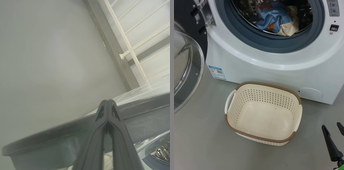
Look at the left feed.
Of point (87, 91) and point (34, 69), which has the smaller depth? point (34, 69)
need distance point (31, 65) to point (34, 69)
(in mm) ~28mm
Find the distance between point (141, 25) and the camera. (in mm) ~983mm
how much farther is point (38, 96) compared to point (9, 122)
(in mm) ~105mm
